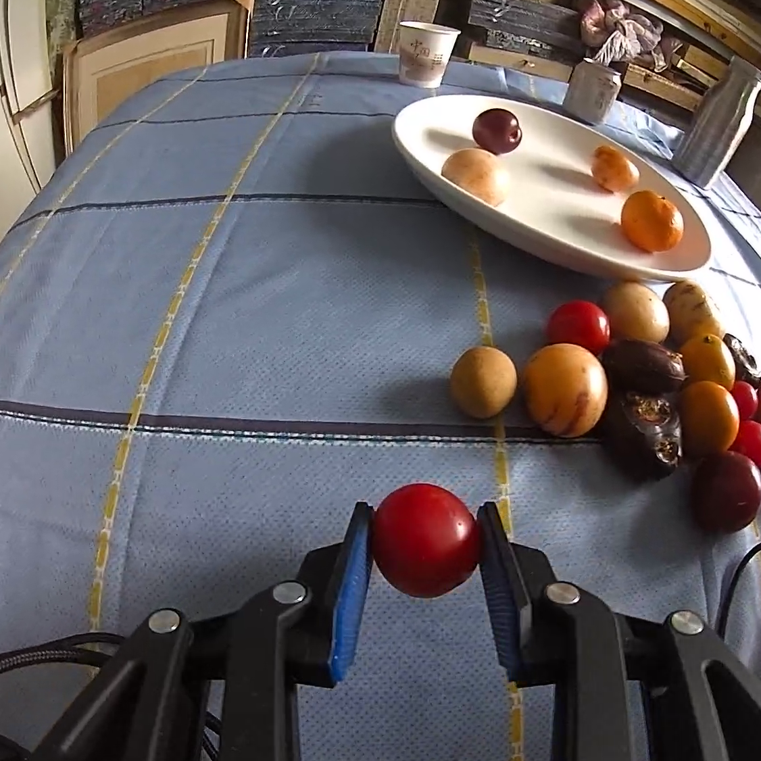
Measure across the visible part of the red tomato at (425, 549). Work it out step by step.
Physical size ≈ 3.2 cm
Endpoints: (423, 598), (430, 483)
Size in pixels = √((430 - 423)² + (598 - 483)²) = 115 px
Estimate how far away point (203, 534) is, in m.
0.13
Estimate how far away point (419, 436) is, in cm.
16.6
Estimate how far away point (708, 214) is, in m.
0.36
